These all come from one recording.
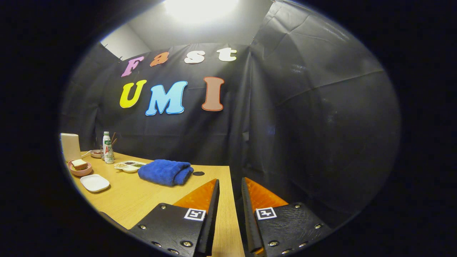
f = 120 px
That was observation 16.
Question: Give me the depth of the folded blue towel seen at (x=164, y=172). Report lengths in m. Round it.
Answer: Roughly 0.35 metres from the viewpoint.

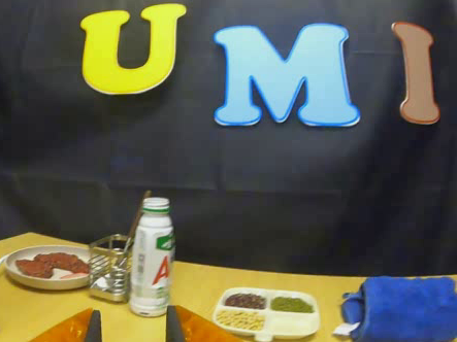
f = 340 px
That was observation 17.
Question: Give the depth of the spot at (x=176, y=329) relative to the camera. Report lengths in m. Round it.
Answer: I'd say 0.12 metres.

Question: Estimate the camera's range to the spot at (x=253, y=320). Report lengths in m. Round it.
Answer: 0.46 metres, roughly.

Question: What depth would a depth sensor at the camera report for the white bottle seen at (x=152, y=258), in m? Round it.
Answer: Estimated at 0.46 metres.

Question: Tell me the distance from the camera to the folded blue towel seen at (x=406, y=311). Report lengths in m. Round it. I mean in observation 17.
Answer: About 0.41 metres from the camera.

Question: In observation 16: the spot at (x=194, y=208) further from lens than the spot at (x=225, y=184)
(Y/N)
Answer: N

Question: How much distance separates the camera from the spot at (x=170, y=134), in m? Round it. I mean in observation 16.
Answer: The depth is 0.79 metres.

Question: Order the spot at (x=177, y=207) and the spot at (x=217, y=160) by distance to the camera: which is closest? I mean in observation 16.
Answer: It looks like the spot at (x=177, y=207) is nearer.

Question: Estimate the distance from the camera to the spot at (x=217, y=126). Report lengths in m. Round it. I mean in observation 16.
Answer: It's 0.85 metres away.

